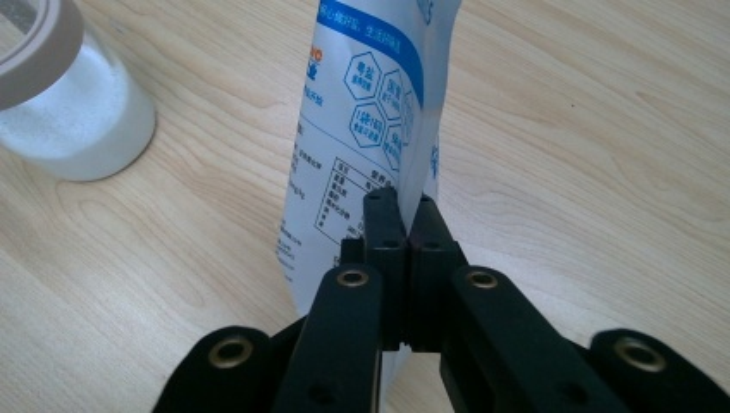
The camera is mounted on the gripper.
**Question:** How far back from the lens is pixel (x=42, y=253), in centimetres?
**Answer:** About 21.8 centimeters from the camera.

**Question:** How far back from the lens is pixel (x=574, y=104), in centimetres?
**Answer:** About 26.7 centimeters from the camera.

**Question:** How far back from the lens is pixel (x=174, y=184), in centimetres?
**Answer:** About 23.5 centimeters from the camera.

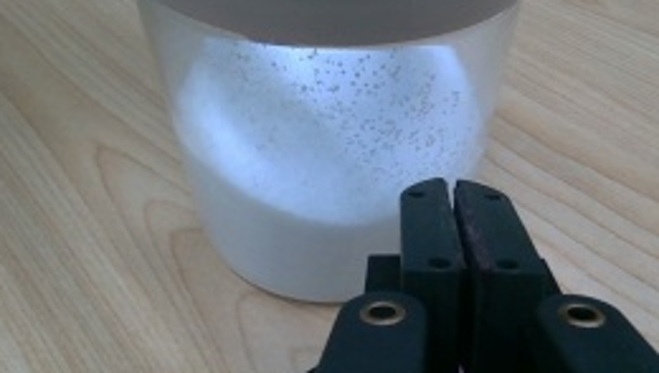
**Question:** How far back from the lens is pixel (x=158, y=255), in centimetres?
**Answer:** About 15.5 centimeters from the camera.

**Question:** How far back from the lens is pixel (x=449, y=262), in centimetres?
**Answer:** About 7.8 centimeters from the camera.

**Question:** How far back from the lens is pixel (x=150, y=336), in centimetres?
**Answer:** About 13.8 centimeters from the camera.

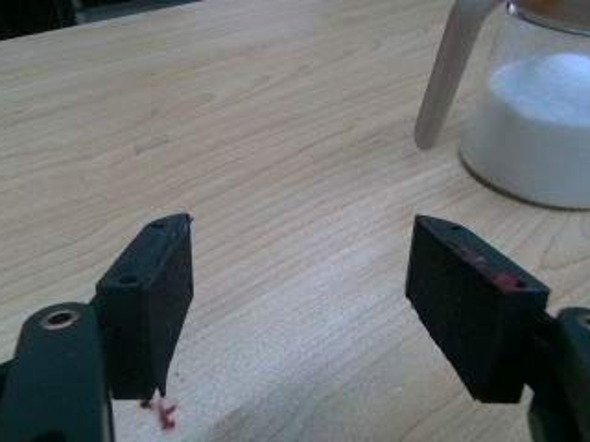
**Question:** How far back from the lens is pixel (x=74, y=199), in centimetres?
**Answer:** About 19.3 centimeters from the camera.

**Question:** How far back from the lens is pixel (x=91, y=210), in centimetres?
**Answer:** About 18.7 centimeters from the camera.

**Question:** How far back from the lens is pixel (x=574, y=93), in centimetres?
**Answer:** About 16.5 centimeters from the camera.

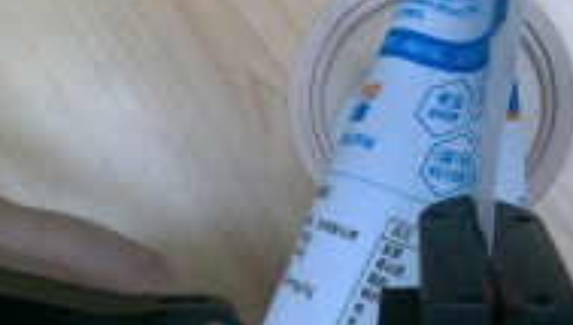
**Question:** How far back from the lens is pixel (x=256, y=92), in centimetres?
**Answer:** About 28.4 centimeters from the camera.

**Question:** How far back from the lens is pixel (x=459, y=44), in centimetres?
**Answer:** About 14.5 centimeters from the camera.

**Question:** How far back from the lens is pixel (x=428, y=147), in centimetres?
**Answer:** About 13.5 centimeters from the camera.

